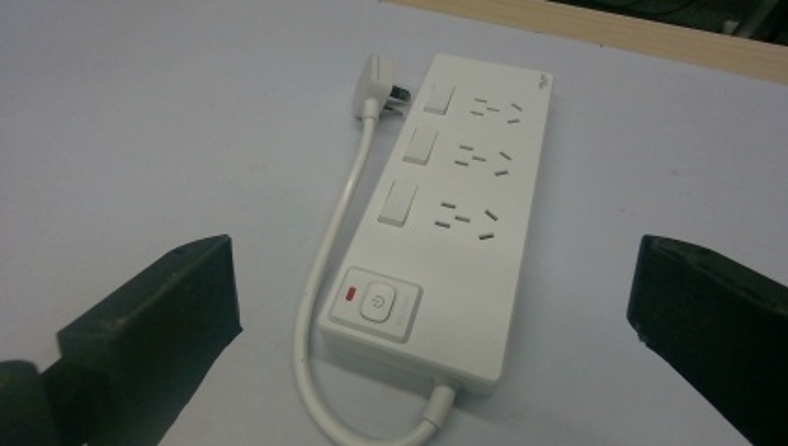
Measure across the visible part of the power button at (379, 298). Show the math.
True size ≈ 1.7 cm
Edges: (372, 319), (384, 284)
Size in the image = √((384 - 372)² + (319 - 284)²) = 37 px
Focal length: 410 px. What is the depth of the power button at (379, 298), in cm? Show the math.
Distance from the camera = focal length · true size / size in the image = 410 · 1.7 / 37 = 18.8 cm
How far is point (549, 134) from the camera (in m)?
0.28
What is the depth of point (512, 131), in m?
0.25
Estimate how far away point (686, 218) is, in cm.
24.1
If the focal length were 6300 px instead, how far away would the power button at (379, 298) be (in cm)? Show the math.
Distance from the camera = focal length · true size / size in the image = 6300 · 1.7 / 37 = 289.5 cm
